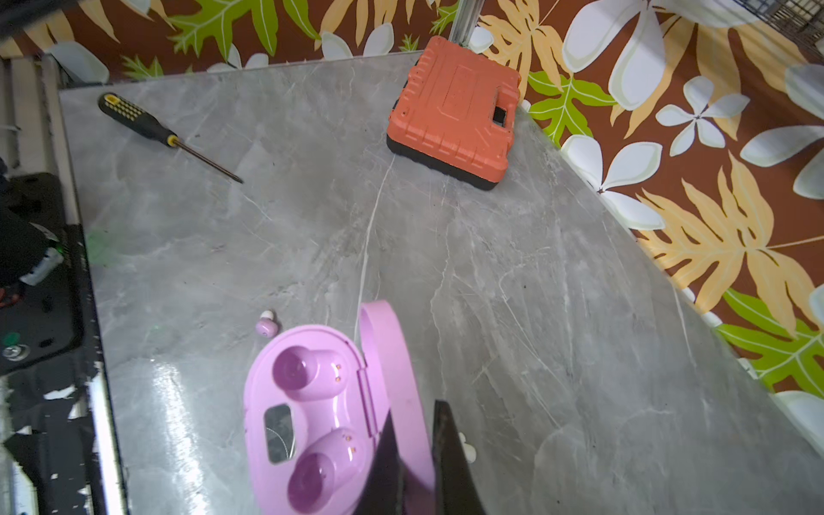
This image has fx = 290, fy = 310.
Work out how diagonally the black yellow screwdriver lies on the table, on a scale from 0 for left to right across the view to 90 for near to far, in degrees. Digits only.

22

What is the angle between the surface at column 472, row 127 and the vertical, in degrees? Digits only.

87

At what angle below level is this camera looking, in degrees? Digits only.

59

